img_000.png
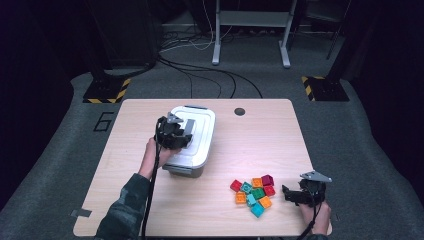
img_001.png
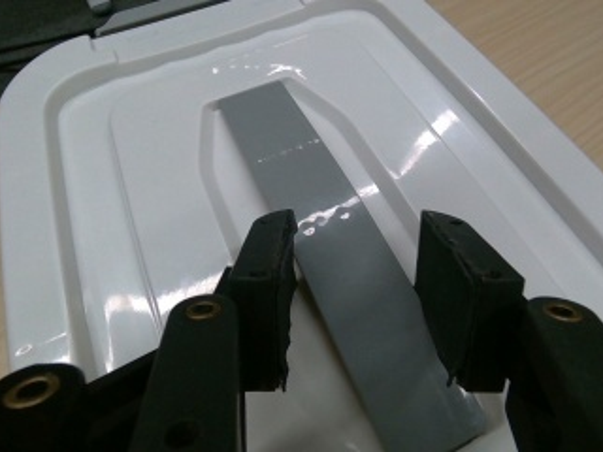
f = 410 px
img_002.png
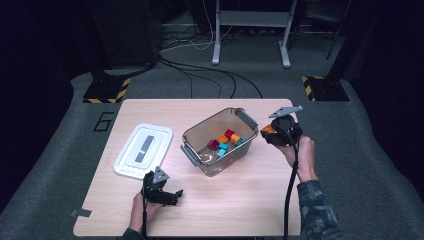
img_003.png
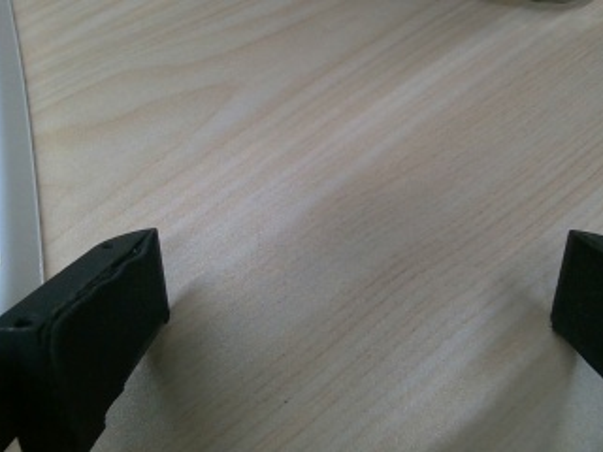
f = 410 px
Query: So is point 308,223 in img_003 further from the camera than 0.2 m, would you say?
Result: nope
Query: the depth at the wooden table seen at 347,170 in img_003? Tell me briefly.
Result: It's about 0.118 m away.
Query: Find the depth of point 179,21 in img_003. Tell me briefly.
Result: Maybe 0.149 m.
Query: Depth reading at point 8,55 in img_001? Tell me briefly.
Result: 1.381 m or so.
